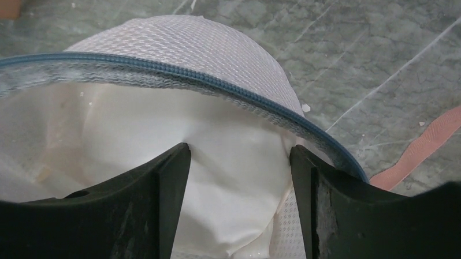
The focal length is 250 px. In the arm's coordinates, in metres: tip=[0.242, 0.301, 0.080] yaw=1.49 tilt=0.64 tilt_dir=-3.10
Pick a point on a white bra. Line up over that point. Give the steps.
White bra: pixel (231, 166)
Where the gripper would land: (241, 146)
Offset right in the picture ≈ -0.007 m
Offset up in the picture ≈ -0.015 m
Picture right, in the arm's axes = (cos(yaw), sin(yaw)) = (cos(1.49), sin(1.49)) = (0.081, 0.997)
Picture up, in the arm's axes = (-sin(yaw), cos(yaw)) = (-0.997, 0.081)
Move = offset right × picture right + offset up × picture up = -0.007 × (0.081, 0.997) + (-0.015) × (-0.997, 0.081) = (0.014, -0.008) m
New position = tip + move = (0.242, 0.301) + (0.014, -0.008) = (0.256, 0.293) m
Length of the move = √(0.014² + (-0.008)²) = 0.016 m
Lined up before moving (within 0.02 m)? 0.016 < 0.02, so yes
